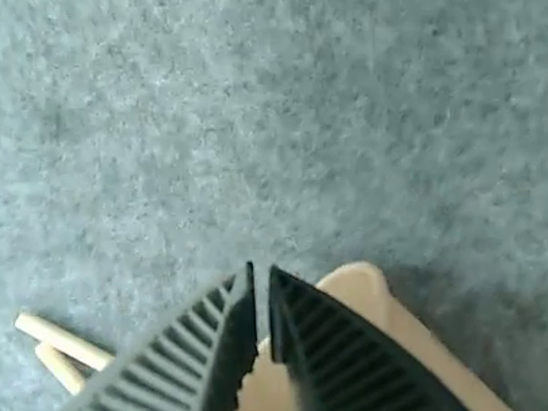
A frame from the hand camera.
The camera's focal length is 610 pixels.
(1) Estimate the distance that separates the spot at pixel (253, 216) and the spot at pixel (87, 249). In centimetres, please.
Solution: Roughly 5.1 centimetres.
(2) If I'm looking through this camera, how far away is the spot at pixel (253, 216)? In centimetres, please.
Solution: I'd say 17.3 centimetres.
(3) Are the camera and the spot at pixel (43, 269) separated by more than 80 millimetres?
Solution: Yes.
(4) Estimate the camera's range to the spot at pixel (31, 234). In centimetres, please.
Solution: Looks like 18.7 centimetres.
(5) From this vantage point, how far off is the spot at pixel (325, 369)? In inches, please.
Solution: Looks like 4.0 inches.
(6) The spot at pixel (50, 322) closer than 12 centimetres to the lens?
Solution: No.
